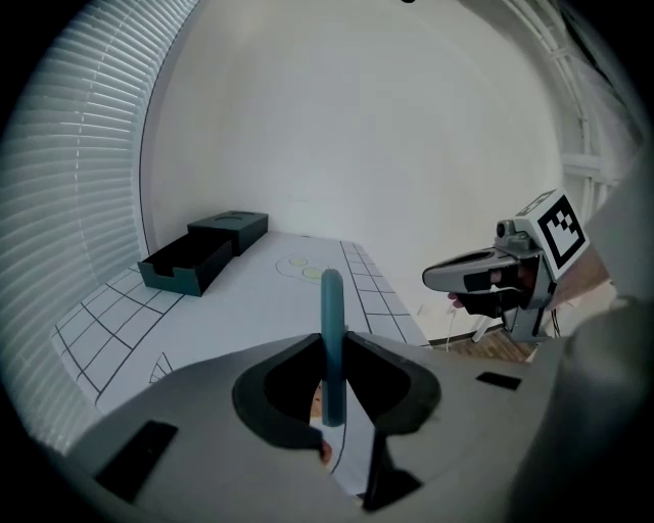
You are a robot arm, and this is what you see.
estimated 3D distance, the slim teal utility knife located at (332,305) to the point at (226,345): 14.5 cm
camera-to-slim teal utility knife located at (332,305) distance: 10.1 cm
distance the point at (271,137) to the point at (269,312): 54.7 cm
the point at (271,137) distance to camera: 42.4 cm
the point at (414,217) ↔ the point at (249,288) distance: 62.4 cm
